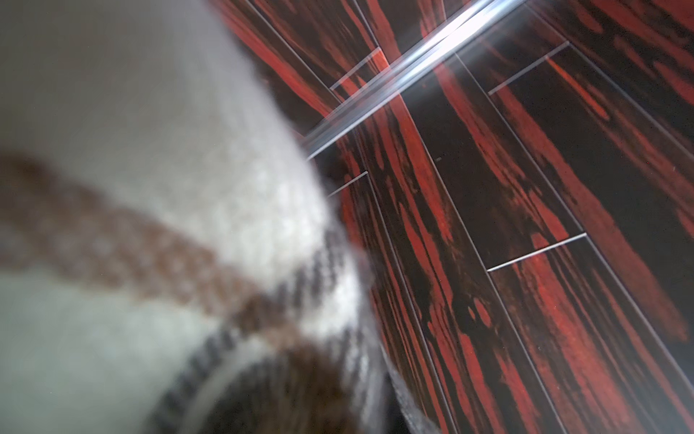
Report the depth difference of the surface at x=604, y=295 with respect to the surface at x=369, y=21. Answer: -12.2 centimeters
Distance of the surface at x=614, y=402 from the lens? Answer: 24.3 centimeters
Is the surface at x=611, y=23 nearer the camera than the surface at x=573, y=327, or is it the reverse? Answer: the surface at x=573, y=327
